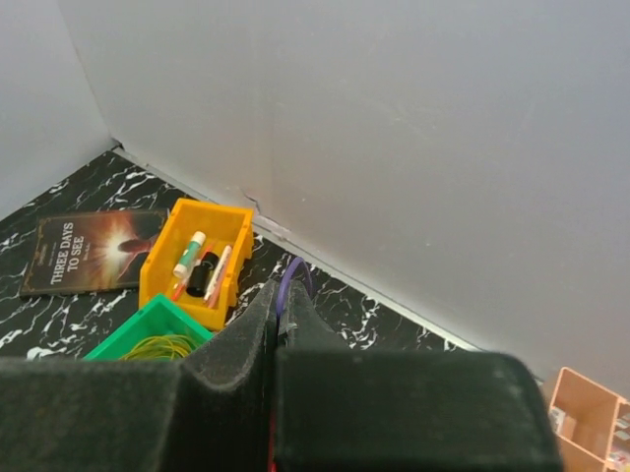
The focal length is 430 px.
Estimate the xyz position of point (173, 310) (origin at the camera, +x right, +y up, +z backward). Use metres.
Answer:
(-0.174, -0.092, -0.520)

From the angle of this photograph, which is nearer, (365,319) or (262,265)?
(365,319)

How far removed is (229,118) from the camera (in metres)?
0.62

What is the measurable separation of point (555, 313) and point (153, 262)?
1.686 feet

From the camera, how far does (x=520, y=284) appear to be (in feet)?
1.69

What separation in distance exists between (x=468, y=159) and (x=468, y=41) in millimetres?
119

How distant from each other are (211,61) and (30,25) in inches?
12.59

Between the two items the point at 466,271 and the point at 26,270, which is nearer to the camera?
the point at 466,271

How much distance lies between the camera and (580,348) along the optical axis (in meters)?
0.52

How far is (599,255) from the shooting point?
1.423 feet

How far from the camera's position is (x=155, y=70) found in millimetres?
640

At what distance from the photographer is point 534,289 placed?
0.51m

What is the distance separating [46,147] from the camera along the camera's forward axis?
2.462 ft

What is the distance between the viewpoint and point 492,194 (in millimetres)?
459

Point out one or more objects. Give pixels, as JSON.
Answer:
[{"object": "thin purple wire", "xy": [283, 281]}]

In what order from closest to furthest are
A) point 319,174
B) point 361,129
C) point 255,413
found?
point 255,413 < point 361,129 < point 319,174

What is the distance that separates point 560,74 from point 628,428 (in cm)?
42.0

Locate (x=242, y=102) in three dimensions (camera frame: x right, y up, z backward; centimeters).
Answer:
(-9.9, 18.2, -58.2)
